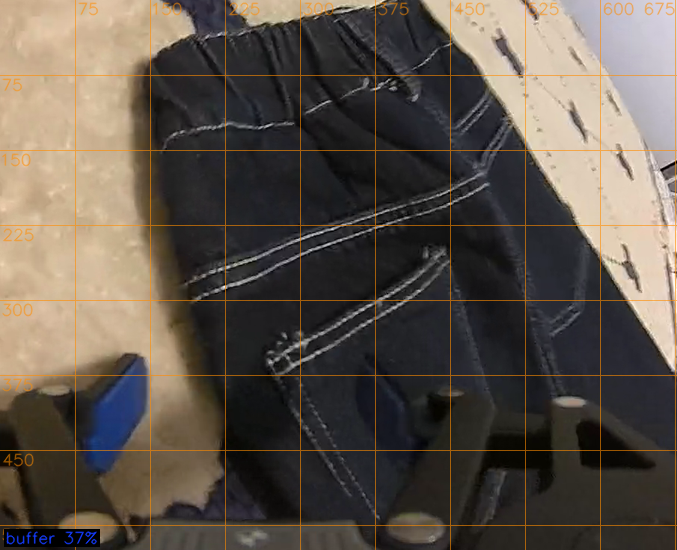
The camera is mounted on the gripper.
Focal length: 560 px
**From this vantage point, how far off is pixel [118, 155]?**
Estimated at 162 millimeters.

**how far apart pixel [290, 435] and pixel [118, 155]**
About 100 millimeters.

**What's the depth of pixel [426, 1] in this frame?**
I'd estimate 451 millimeters.

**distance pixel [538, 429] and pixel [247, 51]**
Best guess: 176 millimeters.

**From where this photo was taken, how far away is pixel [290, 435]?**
I'd estimate 155 millimeters.

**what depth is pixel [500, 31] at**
The camera is 626 millimeters from pixel [500, 31].

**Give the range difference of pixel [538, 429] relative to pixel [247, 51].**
Around -112 millimeters, I think.

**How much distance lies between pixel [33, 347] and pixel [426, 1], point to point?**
They're about 446 millimeters apart.

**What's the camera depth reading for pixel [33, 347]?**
125 millimeters.

